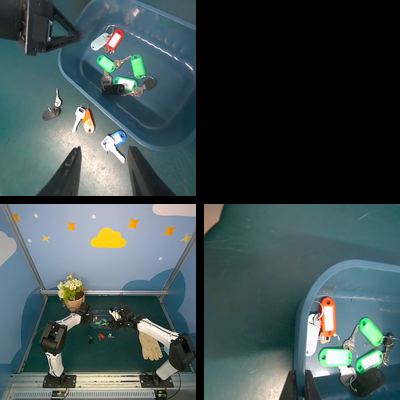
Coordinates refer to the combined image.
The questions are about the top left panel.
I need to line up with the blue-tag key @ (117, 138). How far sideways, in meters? 0.027 m right.
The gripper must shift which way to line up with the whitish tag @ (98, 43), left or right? Left.
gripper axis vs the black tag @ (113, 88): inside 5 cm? Yes.
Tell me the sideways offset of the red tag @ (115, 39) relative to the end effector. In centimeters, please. 2.4 cm right.
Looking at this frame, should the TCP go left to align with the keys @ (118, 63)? No.
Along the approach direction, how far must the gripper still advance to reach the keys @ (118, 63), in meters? About 0.180 m.
